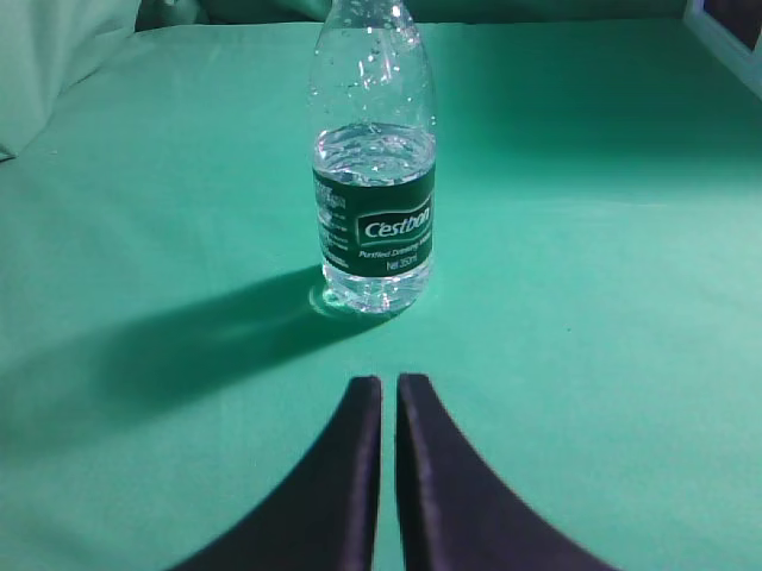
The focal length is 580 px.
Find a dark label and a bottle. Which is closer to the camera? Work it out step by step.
Dark label: at (374, 226), depth ≈ 27.7 cm
Bottle: at (372, 83), depth ≈ 25.0 cm
Compare the depths: 25.0 < 27.7
Answer: bottle
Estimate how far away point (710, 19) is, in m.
0.607
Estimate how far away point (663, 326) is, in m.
0.306
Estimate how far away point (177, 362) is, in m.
0.298
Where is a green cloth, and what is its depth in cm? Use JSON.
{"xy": [584, 330], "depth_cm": 30.6}
